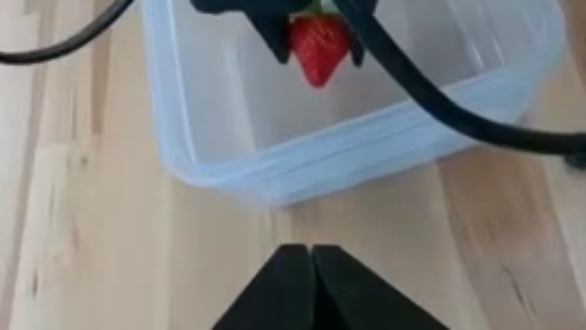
How far is point (546, 32) beyond point (399, 328) as seen from the camera (cm)? Number only.
=> 19.6
How far is point (555, 179) beyond point (236, 326) as seen from the camera (cm)? Number only.
=> 23.8
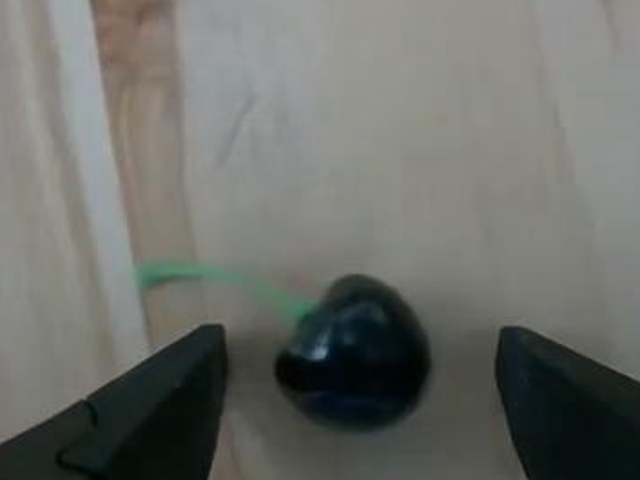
How far is point (13, 8) beyond point (136, 408) as seen from the camera (cm)? Number only.
=> 4.7
How far is point (572, 230) beyond point (622, 386) as seen from the camera (cm)? Number only.
=> 4.0
